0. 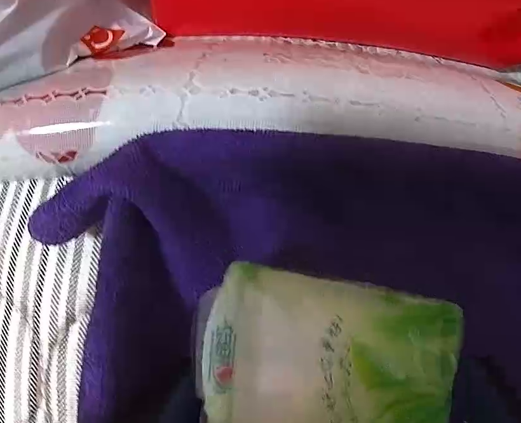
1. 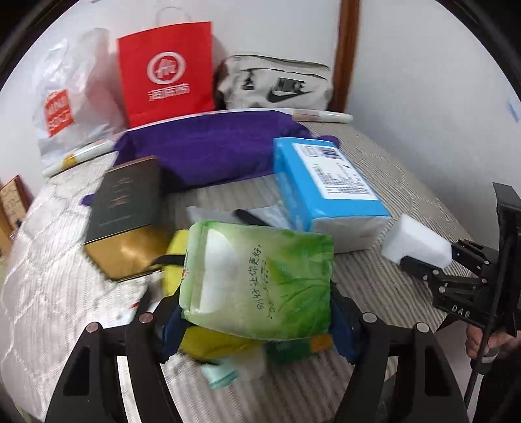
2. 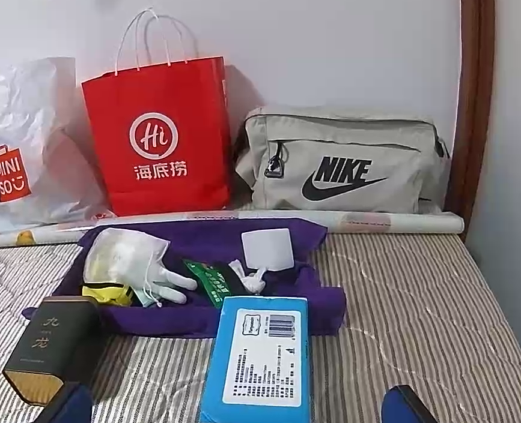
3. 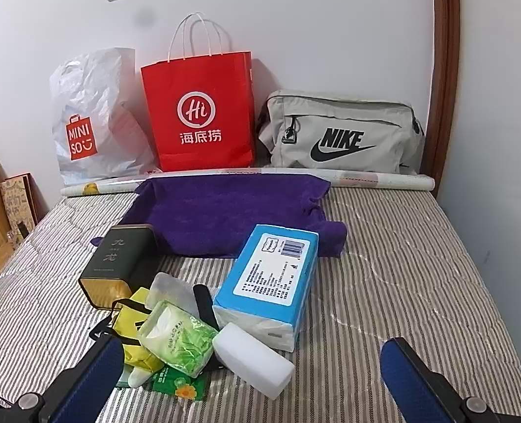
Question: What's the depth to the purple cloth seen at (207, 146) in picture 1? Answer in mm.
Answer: 338 mm

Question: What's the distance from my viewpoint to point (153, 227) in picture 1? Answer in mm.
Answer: 138 mm

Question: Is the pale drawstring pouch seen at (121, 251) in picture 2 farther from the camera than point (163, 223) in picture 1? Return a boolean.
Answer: True

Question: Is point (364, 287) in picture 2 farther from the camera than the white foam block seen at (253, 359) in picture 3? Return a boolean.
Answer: True

